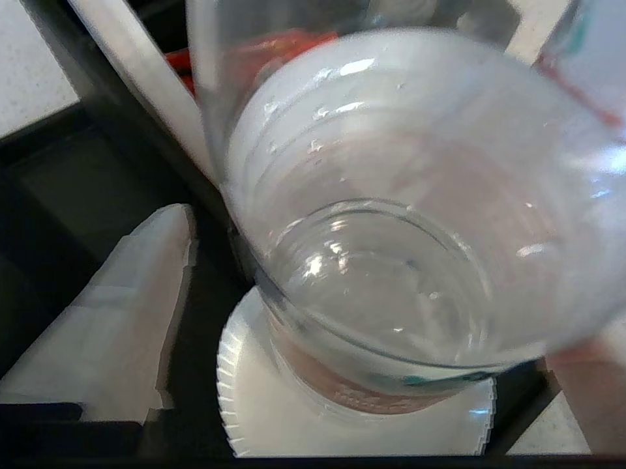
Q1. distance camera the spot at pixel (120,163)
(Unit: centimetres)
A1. 21.5 centimetres.

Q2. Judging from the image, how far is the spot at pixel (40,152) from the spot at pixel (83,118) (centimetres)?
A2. 2.8 centimetres.

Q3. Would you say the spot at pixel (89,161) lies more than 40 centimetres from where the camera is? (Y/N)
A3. N.

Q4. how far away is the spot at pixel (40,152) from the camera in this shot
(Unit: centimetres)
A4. 21.5 centimetres.

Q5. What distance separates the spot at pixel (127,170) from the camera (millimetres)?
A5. 215 millimetres.

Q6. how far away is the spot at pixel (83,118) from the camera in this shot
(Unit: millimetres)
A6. 219 millimetres.

